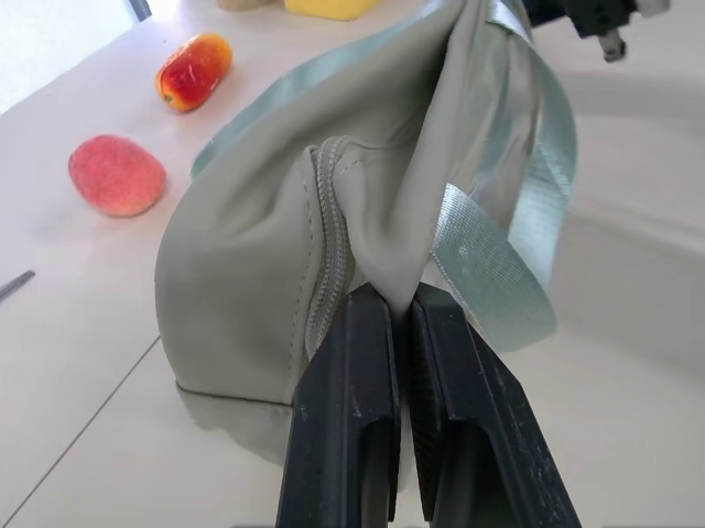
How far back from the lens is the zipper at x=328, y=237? 4.1 inches.
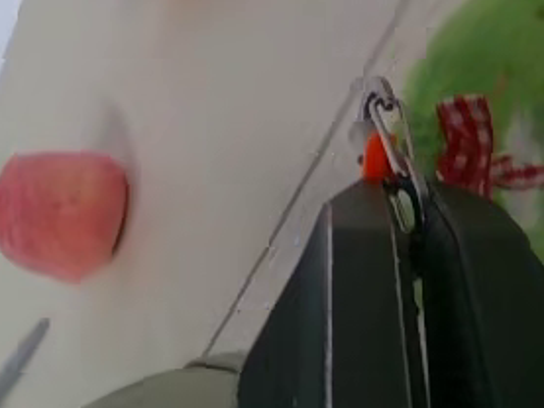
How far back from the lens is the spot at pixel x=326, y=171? 9.9 inches.
